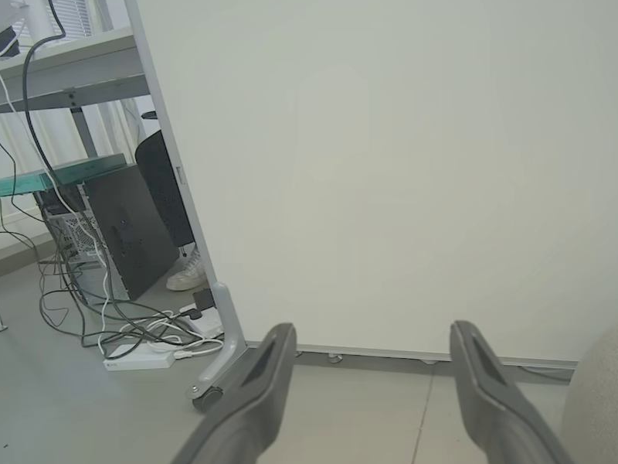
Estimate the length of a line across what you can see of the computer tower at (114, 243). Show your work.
True size: about 45.6 cm
Edges: (87, 179), (138, 297)
Size in the image = sqrt((138 - 87)^2 + (297 - 179)^2) = 129 px
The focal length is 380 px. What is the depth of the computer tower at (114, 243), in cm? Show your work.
Distance from the camera = focal length * true size / size in the image = 380 * 45.6 / 129 = 134.3 cm
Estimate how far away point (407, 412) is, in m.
0.766
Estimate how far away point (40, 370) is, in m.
1.044
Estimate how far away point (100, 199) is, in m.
1.286
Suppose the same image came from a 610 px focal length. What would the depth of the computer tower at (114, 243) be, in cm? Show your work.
Distance from the camera = focal length * true size / size in the image = 610 * 45.6 / 129 = 215.6 cm
